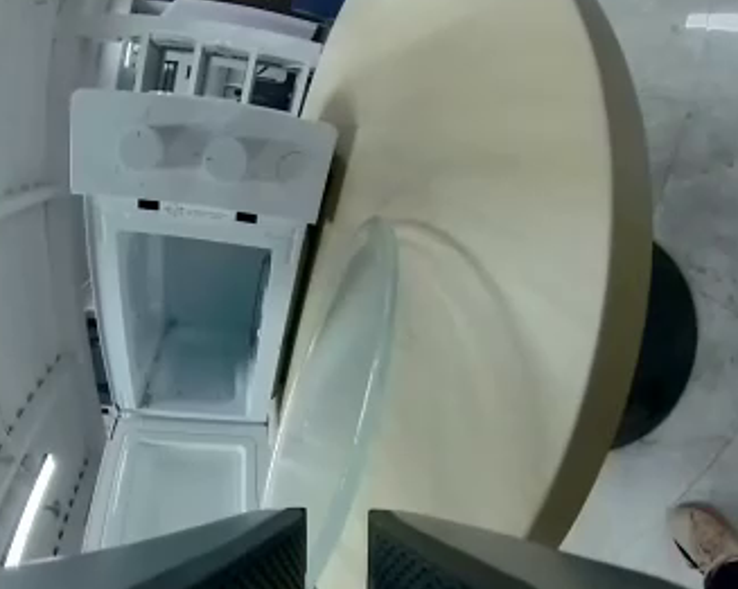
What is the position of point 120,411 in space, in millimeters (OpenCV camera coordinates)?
(-370, 167, 412)

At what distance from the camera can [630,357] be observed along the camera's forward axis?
3.40 inches

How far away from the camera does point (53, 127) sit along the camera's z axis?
228.7 centimetres

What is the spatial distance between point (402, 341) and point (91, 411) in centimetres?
486.7

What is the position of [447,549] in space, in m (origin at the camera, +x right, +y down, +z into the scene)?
(0.021, 0.063, 0.070)

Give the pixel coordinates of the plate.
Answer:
(335, 393)

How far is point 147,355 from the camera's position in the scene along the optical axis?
18.99 inches

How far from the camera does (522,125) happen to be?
125 mm

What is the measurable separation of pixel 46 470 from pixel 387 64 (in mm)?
3645

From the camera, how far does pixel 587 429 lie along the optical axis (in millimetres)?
88

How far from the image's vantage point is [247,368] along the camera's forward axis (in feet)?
1.905

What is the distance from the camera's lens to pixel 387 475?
18.2cm

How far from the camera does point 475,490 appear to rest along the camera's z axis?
0.119 metres

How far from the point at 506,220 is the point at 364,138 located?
20.4 cm

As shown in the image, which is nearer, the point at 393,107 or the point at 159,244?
the point at 393,107

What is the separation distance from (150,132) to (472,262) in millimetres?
271

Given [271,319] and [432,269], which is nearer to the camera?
[432,269]

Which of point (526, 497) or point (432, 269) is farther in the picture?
point (432, 269)
